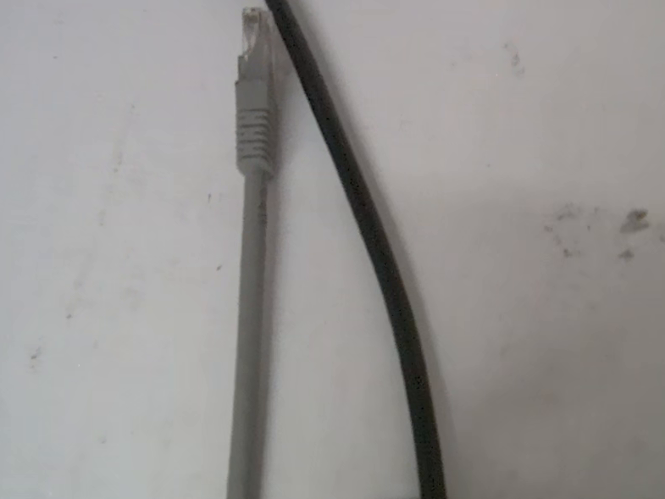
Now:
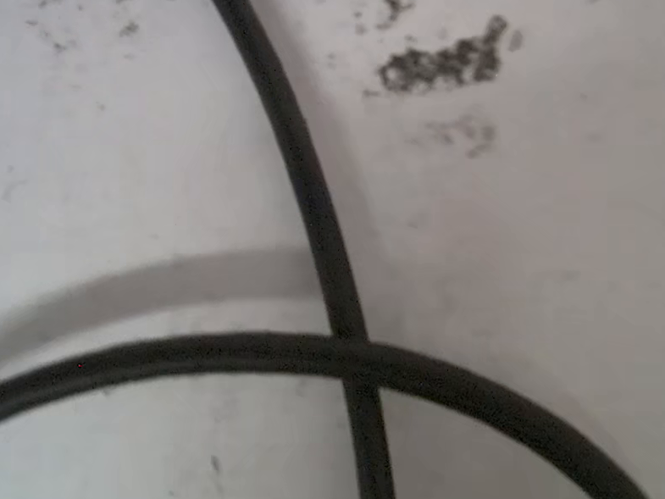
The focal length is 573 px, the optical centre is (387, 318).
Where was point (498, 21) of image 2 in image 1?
out of view
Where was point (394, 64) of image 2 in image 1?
out of view
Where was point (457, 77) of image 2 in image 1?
out of view
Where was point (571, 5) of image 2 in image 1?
out of view
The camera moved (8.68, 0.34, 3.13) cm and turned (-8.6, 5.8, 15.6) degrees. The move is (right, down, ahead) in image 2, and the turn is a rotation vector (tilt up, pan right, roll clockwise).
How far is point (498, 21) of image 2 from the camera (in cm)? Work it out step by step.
Match in image 1: out of view, so can't triangulate
Estimated depth: about 10.8 cm
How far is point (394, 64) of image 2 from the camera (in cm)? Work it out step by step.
Match in image 1: out of view, so can't triangulate
Estimated depth: about 10.9 cm
